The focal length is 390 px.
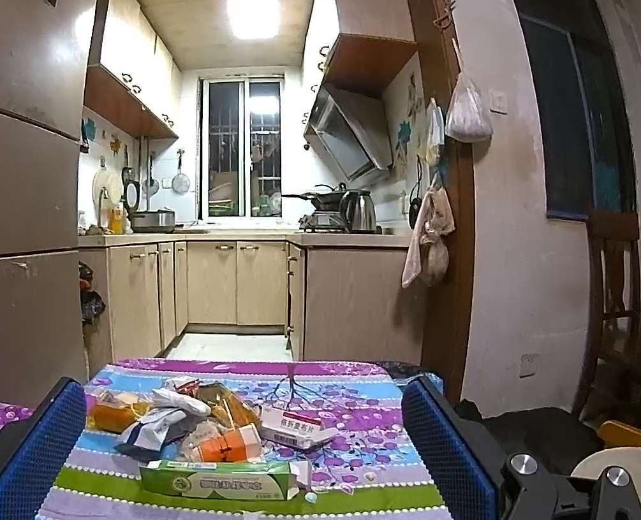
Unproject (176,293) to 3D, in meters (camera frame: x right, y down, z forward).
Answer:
(-1.019, 0.241, 2.662)

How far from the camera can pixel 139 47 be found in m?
2.034

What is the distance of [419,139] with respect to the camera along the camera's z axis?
1739 millimetres

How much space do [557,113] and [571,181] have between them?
0.296 metres

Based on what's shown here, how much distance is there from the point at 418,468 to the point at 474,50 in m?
1.452

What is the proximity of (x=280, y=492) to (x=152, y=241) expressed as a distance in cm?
196.3

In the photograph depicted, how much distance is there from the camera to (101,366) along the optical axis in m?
1.468

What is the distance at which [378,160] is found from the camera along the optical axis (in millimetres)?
2175

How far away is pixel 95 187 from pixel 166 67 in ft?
3.916

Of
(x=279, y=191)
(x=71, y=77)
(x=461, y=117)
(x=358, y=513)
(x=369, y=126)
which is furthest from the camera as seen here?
(x=279, y=191)

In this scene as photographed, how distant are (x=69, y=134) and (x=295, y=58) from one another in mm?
2650

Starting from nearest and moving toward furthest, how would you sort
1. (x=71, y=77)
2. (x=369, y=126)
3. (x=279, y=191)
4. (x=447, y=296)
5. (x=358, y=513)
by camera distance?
(x=358, y=513) < (x=71, y=77) < (x=447, y=296) < (x=369, y=126) < (x=279, y=191)

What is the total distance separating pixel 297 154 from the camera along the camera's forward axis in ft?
11.403

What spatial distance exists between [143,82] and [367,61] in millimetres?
1425

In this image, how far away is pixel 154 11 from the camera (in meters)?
2.071

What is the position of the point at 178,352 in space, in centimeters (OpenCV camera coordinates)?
(-94.5, 62.7, 247.0)

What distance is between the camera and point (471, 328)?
134.3 centimetres

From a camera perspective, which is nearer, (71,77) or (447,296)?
(71,77)

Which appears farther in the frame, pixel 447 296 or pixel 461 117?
pixel 447 296

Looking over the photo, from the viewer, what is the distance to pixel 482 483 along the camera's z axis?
2.91 inches

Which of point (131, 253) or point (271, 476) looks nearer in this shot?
point (271, 476)

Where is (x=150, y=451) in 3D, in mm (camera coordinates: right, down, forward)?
(-213, 253, 433)

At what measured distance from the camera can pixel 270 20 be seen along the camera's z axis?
243.9 cm
